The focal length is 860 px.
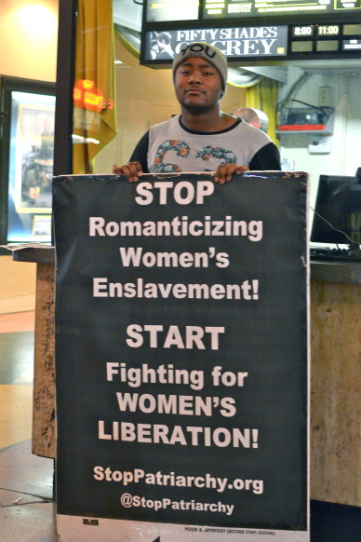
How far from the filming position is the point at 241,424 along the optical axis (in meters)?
2.70

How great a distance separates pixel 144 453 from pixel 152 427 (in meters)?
0.09

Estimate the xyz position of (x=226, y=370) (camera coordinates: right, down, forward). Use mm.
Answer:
(145, 313, 2711)

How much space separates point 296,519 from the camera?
105 inches

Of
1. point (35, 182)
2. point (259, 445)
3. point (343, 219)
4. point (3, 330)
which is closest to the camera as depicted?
point (259, 445)

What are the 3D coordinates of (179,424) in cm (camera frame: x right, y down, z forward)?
(0, 49, 274)

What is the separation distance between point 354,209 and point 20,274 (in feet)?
22.9

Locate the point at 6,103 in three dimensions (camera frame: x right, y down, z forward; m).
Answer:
(-2.00, -1.93, 9.91)

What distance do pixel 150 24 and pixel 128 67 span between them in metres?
0.25

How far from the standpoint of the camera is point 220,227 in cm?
271

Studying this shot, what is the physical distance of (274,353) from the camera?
8.86 feet

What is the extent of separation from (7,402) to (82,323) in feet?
9.15

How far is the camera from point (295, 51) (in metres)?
4.10

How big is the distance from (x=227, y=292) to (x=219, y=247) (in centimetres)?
15

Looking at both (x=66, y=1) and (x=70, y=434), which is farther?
(x=66, y=1)

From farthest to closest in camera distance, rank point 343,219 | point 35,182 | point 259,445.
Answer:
point 35,182, point 343,219, point 259,445

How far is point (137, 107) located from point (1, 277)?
5827mm

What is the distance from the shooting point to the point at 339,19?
3994mm

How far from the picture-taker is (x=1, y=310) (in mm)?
9972

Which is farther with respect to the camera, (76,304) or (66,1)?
(66,1)

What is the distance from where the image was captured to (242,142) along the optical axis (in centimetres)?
305

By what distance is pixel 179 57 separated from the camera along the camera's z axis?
311 centimetres

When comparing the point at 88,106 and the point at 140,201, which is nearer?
the point at 140,201
